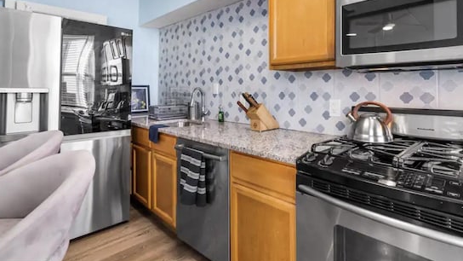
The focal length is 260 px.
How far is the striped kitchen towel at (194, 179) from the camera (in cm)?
167.4
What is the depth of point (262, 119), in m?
2.029
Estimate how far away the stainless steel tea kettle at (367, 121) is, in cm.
135.6
